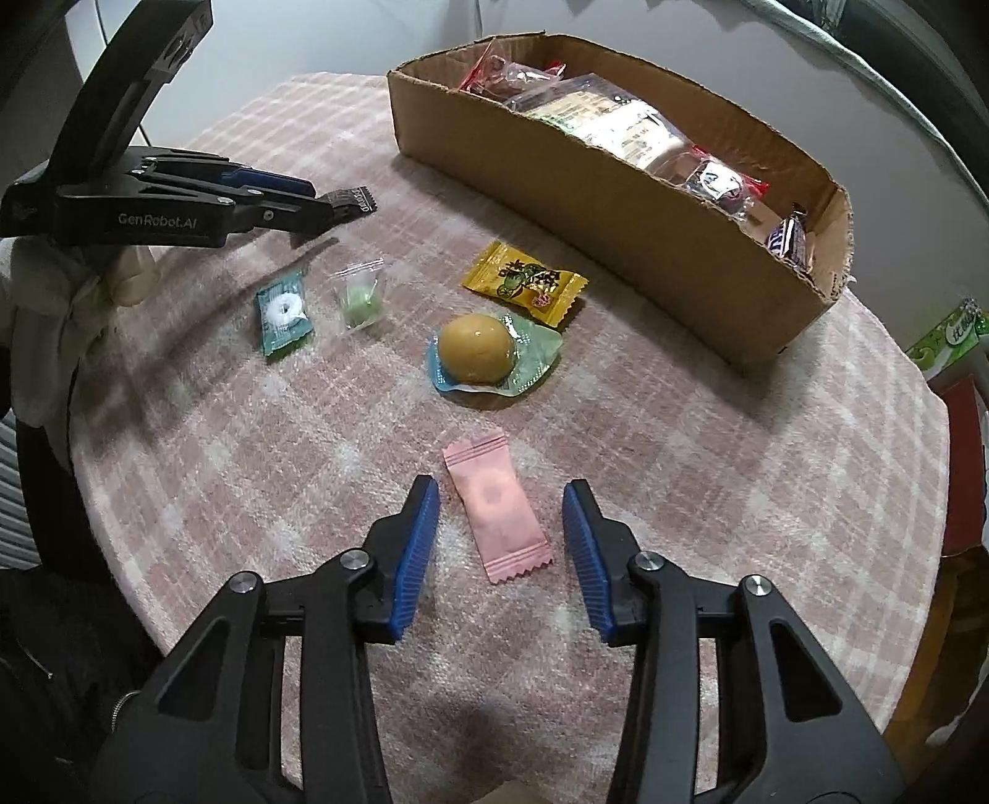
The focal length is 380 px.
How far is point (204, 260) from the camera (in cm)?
17.3
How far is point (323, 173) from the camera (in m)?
0.208
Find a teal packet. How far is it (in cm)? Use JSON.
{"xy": [286, 325], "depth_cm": 14.9}
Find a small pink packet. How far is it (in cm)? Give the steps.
Pixel: (513, 545)
Opposite edges: (468, 515), (524, 493)
Size in pixels = sqrt((524 - 468)^2 + (515 - 493)^2) = 60 px
Physical size: about 2.0 cm
Distance from the camera = focal length * physical size / size in pixels = 380 * 2.0 / 60 = 12.7 cm
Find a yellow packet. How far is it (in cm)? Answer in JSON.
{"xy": [506, 274], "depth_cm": 16.2}
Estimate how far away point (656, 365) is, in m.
0.153
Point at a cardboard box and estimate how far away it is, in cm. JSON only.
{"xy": [671, 243], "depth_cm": 13.1}
